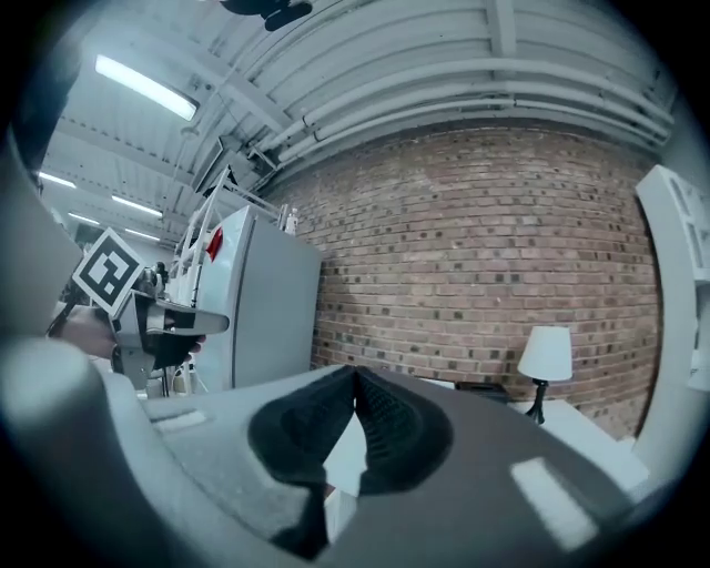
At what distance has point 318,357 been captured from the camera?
104.3 cm

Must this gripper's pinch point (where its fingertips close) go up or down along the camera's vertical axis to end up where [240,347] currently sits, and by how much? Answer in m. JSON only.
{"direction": "down", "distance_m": 0.217}

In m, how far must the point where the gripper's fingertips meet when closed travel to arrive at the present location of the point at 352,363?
0.920

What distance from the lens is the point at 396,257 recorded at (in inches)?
36.03

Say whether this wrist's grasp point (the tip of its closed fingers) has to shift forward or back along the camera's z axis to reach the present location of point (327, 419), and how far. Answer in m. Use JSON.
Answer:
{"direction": "back", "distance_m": 0.028}

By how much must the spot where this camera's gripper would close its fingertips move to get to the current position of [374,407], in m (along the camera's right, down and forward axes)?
(0.018, 0.019, -0.023)

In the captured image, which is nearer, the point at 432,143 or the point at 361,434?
the point at 361,434

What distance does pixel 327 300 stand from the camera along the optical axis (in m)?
1.086

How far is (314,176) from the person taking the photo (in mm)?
1448

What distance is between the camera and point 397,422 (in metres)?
0.065

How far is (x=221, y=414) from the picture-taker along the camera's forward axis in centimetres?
4.2

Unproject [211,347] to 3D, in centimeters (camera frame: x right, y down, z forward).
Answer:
(-63.4, 28.7, 57.8)

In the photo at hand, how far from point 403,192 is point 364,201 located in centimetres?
27.3

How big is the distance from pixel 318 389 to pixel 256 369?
31.44 inches

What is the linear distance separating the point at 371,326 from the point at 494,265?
709 millimetres

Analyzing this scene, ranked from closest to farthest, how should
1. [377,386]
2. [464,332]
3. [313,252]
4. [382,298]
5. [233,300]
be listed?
[377,386]
[233,300]
[464,332]
[382,298]
[313,252]

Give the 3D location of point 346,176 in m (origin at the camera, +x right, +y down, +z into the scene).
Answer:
(-0.070, -0.861, 1.231)

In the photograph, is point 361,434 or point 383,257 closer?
point 361,434

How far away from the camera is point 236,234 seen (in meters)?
0.605

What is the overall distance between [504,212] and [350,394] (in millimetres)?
1066

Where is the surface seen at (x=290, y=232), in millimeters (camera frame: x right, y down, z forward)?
(-392, -304, 950)

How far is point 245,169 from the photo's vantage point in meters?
1.547

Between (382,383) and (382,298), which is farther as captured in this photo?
(382,298)

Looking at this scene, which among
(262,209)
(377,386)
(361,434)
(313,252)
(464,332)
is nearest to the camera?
(377,386)

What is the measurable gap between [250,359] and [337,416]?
29.37 inches

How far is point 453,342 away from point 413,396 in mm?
806

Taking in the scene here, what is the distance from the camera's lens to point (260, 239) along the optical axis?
26.81 inches
